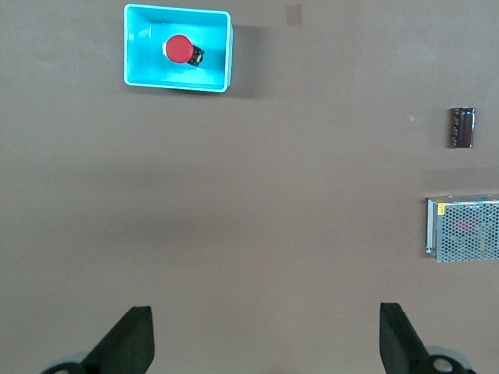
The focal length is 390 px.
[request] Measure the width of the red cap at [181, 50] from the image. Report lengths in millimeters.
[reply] 37 mm
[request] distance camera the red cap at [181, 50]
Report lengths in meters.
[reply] 0.520 m
